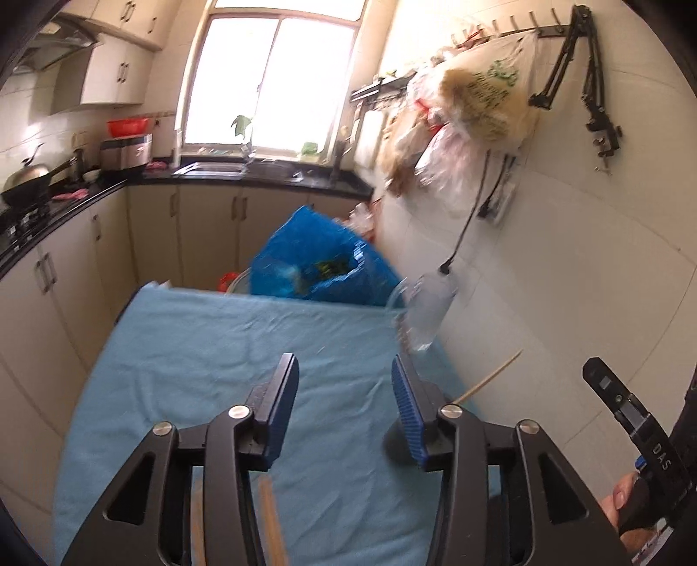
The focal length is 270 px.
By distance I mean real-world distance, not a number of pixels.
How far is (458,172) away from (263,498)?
31.42 inches

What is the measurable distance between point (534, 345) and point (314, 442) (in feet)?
1.51

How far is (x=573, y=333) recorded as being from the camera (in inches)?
14.02

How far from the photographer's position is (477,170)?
0.60m

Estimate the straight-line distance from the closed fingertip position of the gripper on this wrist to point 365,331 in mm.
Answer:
450

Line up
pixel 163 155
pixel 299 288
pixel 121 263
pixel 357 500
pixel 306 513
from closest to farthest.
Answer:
pixel 306 513, pixel 357 500, pixel 299 288, pixel 121 263, pixel 163 155

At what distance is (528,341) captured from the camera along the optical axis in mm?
464

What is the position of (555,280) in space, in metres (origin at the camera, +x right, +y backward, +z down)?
(0.411, -0.408, -0.023)

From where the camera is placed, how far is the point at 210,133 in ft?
5.05

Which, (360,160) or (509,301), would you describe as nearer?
(509,301)

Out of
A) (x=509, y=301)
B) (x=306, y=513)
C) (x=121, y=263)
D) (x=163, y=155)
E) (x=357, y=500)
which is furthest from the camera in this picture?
(x=163, y=155)

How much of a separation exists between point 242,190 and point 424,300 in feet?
3.83

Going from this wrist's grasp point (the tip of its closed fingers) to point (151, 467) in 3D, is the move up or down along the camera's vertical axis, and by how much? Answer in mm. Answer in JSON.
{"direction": "down", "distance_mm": 17}

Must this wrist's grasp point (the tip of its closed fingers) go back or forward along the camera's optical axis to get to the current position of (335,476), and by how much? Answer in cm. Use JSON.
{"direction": "forward", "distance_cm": 16.8}

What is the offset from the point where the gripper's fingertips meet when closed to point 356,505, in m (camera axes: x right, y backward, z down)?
(0.013, -0.136, 0.244)

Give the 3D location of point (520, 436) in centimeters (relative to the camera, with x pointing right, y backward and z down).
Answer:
(5.4, -6.1, 4.5)

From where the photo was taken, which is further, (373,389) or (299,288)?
(299,288)

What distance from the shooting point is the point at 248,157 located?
56.85 inches

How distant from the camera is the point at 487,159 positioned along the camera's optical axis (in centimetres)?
56.7

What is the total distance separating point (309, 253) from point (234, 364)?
1.618 feet

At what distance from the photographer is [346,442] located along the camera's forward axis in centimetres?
34.9

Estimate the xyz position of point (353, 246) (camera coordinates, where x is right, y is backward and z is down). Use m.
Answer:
(0.021, -0.839, -0.144)

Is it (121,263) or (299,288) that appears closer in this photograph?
(299,288)

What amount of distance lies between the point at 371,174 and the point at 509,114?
1.14 metres

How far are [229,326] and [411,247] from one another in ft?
2.39

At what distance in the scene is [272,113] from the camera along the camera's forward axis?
155.9cm

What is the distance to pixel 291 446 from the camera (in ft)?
1.06
